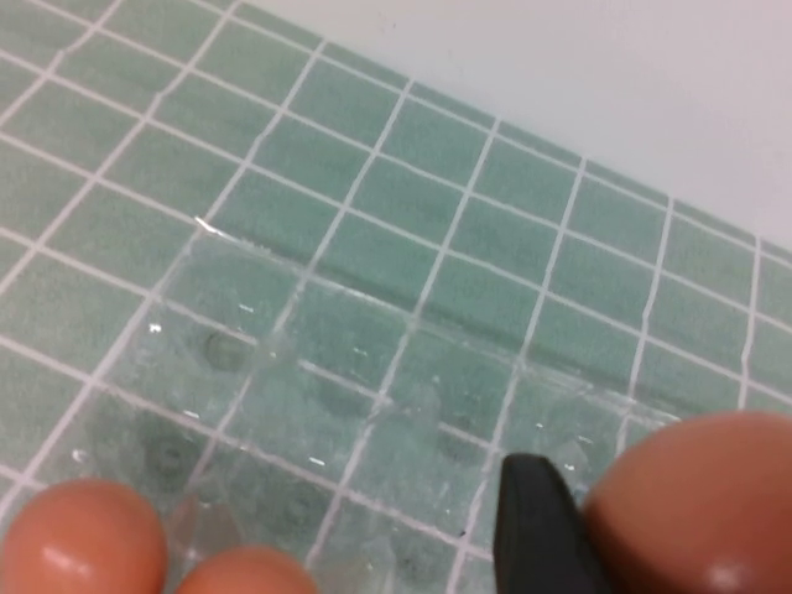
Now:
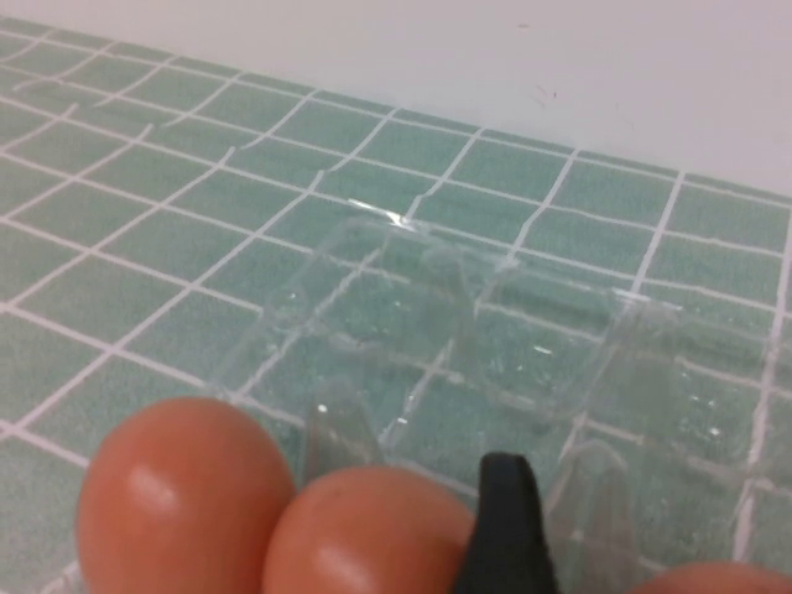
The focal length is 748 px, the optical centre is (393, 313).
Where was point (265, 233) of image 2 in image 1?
[104, 175]
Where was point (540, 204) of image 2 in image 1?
[370, 151]
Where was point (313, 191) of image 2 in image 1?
[151, 118]
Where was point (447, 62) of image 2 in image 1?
out of view
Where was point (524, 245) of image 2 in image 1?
[352, 205]
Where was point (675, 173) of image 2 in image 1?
[490, 122]
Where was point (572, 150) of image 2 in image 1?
[406, 82]
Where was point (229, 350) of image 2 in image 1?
[82, 327]
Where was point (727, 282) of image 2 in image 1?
[510, 256]
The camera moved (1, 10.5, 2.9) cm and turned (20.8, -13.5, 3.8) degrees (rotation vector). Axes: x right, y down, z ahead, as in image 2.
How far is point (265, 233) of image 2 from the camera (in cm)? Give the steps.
Same point in image 1: (104, 175)
Lens distortion: small
With the camera's turn undone = (104, 175) rotated by (-20.8, 13.5, -3.8) degrees = (295, 463)
Shift in y = 463 - 233 = 230 px
Pixels from centre = 463 - 313 = 150 px
Depth = (focal length · move down - pixels from centre · move ahead) / shift = (748 · 10.5 - 150 · 2.9) / 230 = (7854 - 435) / 230 = 7419 / 230 = 32.3 cm
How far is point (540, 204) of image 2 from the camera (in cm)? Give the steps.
Same point in image 1: (370, 151)
Lens distortion: small
With the camera's turn undone = (370, 151) rotated by (-20.8, 13.5, -3.8) degrees = (548, 422)
Shift in y = 422 - 204 = 218 px
Pixels from centre = 422 - 313 = 109 px
Depth = (focal length · move down - pixels from centre · move ahead) / shift = (748 · 10.5 - 109 · 2.9) / 218 = (7854 - 316.1) / 218 = 7537.9 / 218 = 34.6 cm
